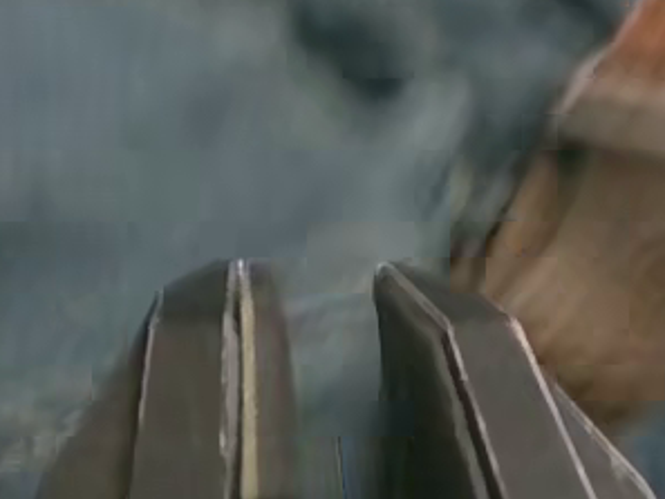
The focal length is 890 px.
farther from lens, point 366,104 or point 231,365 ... point 366,104
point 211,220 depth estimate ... 0.141 metres
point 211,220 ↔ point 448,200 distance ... 0.051 metres
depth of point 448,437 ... 0.068 metres
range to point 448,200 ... 0.171 metres
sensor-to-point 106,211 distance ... 0.131 metres
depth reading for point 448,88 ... 0.193 metres
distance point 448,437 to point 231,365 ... 0.018 metres
